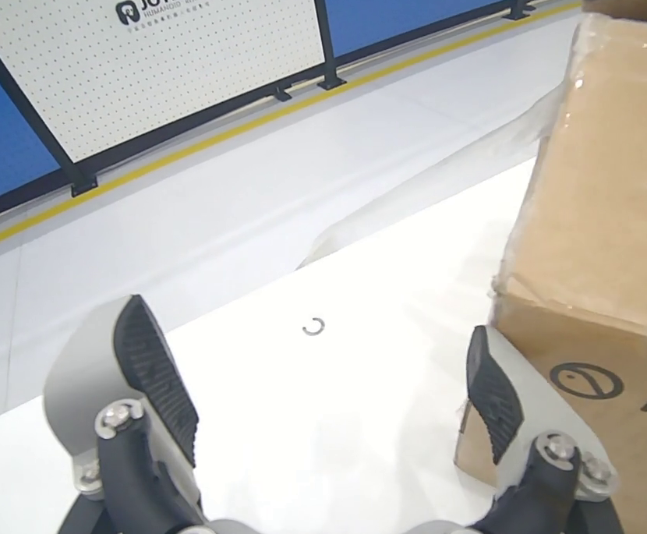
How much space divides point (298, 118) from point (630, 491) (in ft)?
6.885

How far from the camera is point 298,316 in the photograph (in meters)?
0.316

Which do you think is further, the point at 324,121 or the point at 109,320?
the point at 324,121

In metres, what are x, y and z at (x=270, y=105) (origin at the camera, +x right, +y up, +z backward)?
(-0.303, 0.913, -2.213)

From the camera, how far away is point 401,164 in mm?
1567

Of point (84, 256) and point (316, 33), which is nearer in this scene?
point (84, 256)

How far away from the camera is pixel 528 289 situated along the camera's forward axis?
0.318ft

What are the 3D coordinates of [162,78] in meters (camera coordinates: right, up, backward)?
(-0.788, 0.921, -1.902)

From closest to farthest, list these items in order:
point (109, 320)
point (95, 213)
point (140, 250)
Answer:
point (109, 320), point (140, 250), point (95, 213)

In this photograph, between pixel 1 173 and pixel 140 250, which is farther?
pixel 1 173

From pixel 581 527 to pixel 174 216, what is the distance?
1720 millimetres

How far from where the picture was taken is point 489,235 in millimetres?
338

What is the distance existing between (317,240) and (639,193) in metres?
1.238

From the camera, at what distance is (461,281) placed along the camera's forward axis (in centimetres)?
30.9

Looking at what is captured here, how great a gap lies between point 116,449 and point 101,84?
218.6cm

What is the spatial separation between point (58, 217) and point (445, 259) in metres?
2.059

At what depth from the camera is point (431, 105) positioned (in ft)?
6.149

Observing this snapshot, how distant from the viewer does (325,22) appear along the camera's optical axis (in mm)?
2101

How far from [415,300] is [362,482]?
5.80 inches

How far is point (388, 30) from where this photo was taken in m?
2.275

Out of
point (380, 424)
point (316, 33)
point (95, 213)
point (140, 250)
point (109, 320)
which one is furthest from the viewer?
point (316, 33)

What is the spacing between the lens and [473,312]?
28.6 cm

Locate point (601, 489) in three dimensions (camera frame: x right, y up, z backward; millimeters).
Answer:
(58, -46, -69)
